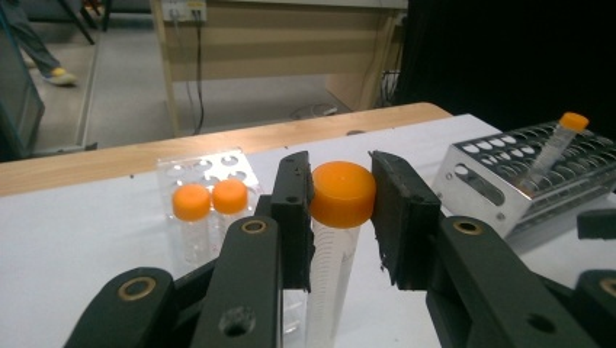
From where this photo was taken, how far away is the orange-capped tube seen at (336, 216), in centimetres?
Approximately 9.7 centimetres

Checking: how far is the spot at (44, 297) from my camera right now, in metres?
Approximately 0.244 metres

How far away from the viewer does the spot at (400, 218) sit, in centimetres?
Approximately 7.8 centimetres

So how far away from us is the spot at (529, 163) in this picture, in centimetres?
Approximately 34.5 centimetres

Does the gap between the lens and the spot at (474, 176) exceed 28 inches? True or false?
False

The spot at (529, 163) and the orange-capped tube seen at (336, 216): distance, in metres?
Approximately 0.344 metres

